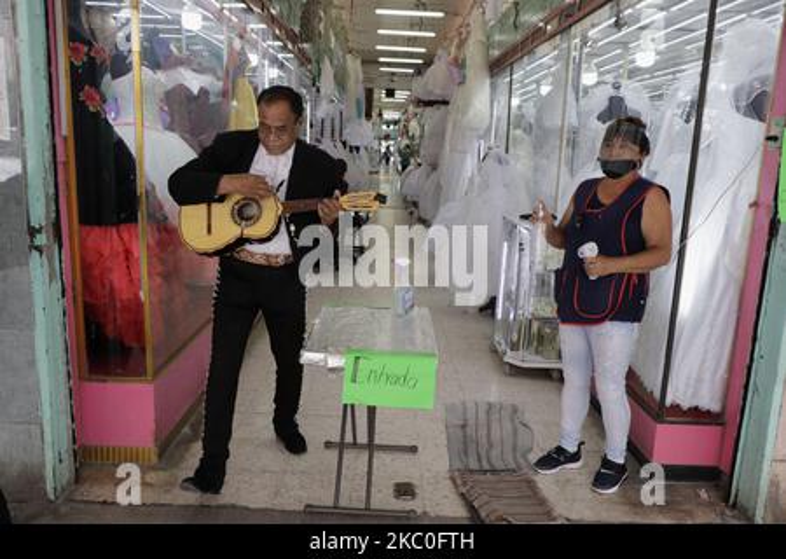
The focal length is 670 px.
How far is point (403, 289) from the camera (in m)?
2.750
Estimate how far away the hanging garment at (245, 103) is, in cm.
469.5
